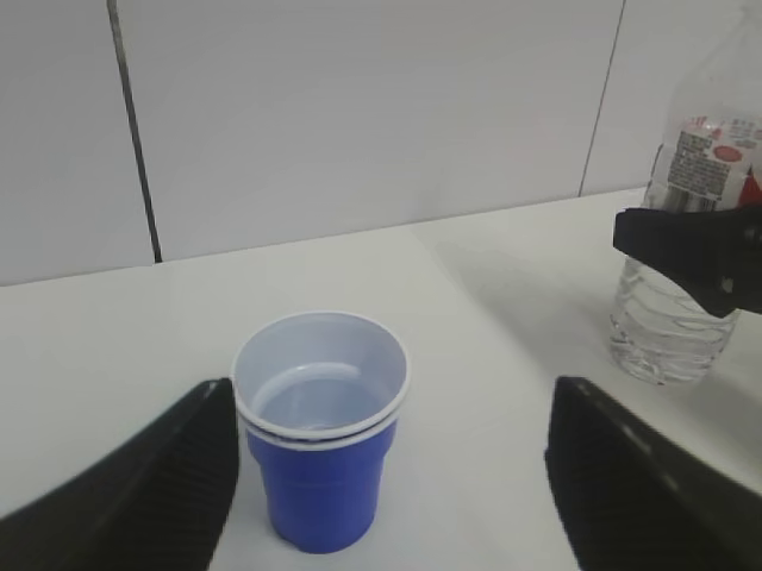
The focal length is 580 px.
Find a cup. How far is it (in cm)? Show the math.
Location: (322, 380)
Edges: (301, 314), (365, 530)
Size in pixels = sqrt((365 - 301)^2 + (530 - 314)^2) = 225 px
Physical size ≈ 9.7 cm
Distance from the camera = focal length * physical size / size in pixels = 580 * 9.7 / 225 = 25.0 cm
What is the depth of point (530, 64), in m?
0.477
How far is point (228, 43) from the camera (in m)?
0.381
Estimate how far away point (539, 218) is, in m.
0.528
